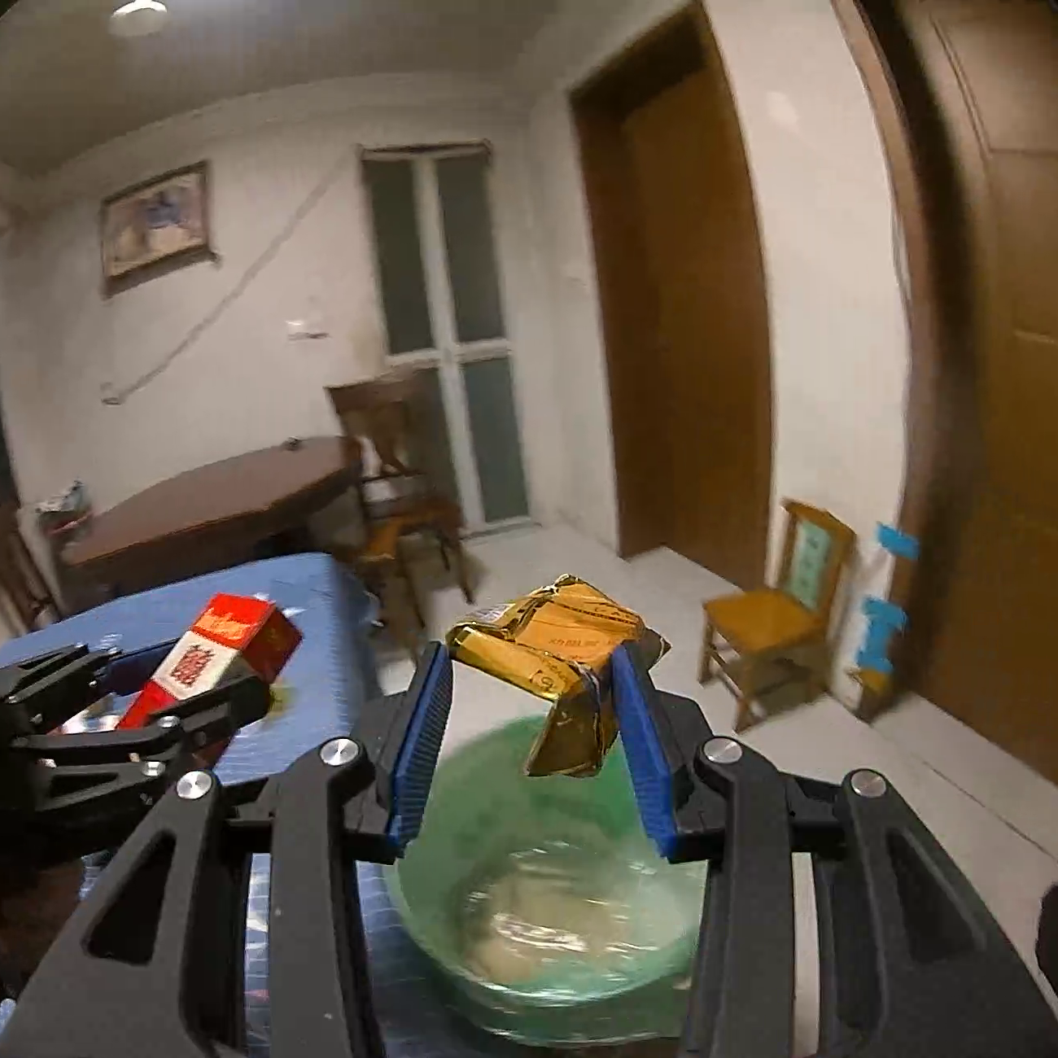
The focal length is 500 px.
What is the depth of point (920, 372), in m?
0.740
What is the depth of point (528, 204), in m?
2.046
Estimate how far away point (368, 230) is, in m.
1.838
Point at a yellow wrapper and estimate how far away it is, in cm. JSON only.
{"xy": [550, 640], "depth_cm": 12.7}
